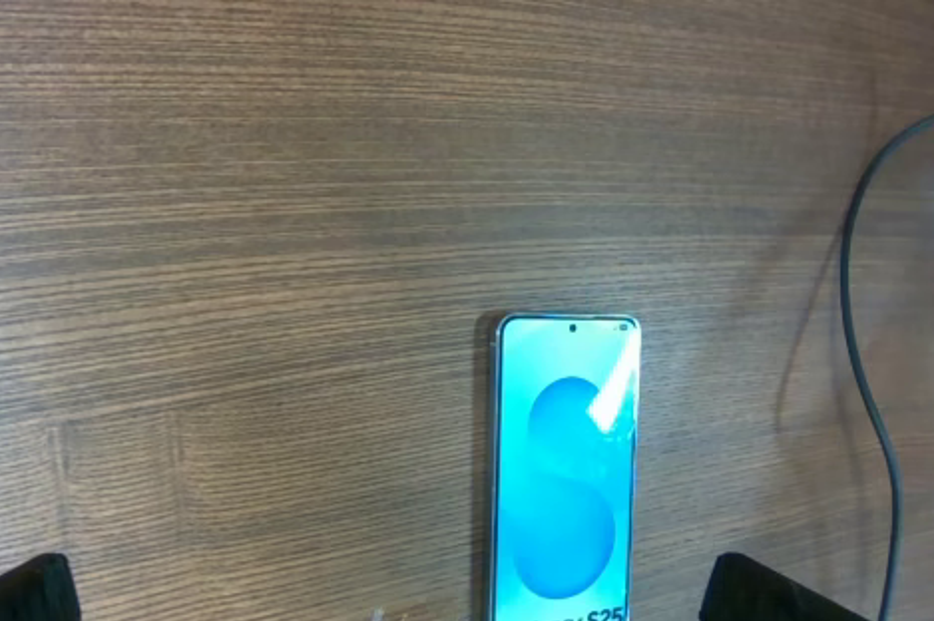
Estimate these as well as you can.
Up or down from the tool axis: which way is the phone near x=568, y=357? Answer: down
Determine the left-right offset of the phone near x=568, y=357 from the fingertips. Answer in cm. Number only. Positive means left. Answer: -7.2
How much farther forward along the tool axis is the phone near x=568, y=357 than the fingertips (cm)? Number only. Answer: 17.0
